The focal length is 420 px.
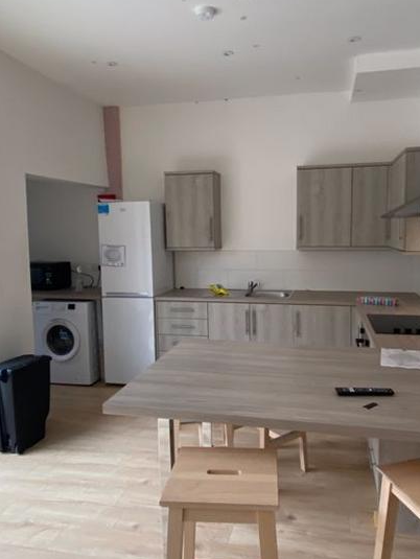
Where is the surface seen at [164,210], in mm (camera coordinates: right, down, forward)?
(-465, -738, 4465)

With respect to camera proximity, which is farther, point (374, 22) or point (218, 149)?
point (218, 149)

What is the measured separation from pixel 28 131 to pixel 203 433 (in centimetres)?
276

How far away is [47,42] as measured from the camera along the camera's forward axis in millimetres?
2963

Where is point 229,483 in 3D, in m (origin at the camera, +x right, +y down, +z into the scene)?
(0.07, 0.65, 1.36)

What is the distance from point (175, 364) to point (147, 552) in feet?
3.17

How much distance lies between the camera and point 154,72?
3.56 metres

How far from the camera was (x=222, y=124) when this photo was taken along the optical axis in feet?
14.5

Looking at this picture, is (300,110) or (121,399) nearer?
(121,399)

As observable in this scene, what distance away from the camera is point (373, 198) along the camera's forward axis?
12.5 ft

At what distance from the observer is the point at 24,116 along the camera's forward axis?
3.41m

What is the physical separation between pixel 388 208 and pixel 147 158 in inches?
101

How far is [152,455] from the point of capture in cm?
305

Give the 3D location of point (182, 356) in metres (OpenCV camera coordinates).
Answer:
(-0.13, 0.38, 2.11)

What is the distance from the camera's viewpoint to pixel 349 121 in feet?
13.5

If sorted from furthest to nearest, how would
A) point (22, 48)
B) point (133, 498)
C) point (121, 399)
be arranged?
point (22, 48) > point (133, 498) > point (121, 399)

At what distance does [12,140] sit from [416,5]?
2.94 m

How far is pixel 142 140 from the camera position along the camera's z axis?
4624 millimetres

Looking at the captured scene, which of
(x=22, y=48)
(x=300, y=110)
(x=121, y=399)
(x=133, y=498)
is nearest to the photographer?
(x=121, y=399)

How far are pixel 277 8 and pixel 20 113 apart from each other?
211cm

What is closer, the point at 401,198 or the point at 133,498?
the point at 133,498

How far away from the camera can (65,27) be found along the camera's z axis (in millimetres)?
2743

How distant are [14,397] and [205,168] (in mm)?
2847
